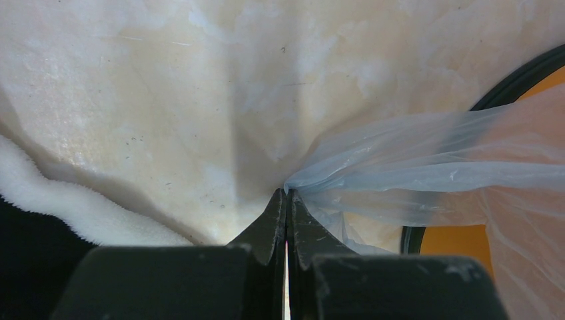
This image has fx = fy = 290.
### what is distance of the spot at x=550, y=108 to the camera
Close to 6.7in.

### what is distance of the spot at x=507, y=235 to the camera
Close to 7.5in.

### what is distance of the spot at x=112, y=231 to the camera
Close to 4.7in.

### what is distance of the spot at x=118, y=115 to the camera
Close to 4.5in.

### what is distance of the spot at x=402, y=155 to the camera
Close to 6.4in.

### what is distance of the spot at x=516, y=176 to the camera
Close to 6.9in.

